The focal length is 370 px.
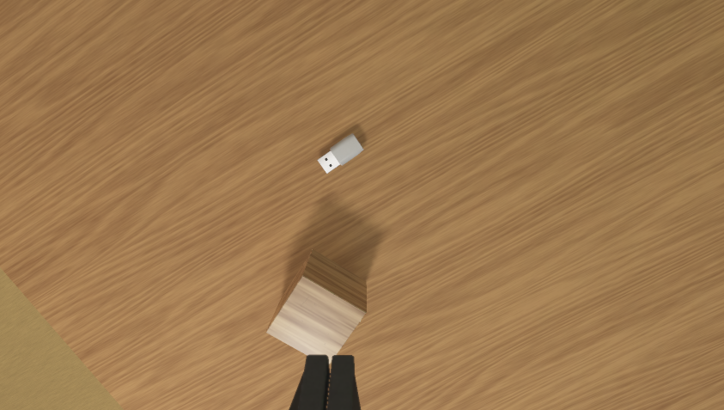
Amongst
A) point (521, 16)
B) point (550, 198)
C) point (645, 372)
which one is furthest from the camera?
point (645, 372)

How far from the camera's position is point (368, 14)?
250mm

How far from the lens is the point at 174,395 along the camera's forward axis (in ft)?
1.049

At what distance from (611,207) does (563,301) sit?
3.18 inches

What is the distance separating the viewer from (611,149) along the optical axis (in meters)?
0.269

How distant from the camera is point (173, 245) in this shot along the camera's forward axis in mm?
288

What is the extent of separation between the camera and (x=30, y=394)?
1.136m

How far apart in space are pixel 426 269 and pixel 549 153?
0.406 feet

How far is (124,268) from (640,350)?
0.420m

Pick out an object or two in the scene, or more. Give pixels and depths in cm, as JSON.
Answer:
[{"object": "plug", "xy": [341, 153], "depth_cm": 26.2}, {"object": "block", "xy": [319, 308], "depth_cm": 24.6}]

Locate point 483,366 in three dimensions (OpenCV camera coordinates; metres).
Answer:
(0.101, 0.134, 0.311)

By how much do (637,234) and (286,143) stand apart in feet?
0.892

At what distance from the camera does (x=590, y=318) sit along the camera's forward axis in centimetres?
30.0

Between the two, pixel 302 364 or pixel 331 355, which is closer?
pixel 331 355

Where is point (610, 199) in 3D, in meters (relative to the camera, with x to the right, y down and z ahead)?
(0.184, -0.004, 0.278)

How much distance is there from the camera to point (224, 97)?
263mm

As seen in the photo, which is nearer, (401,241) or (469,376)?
(401,241)

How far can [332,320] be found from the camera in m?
0.248
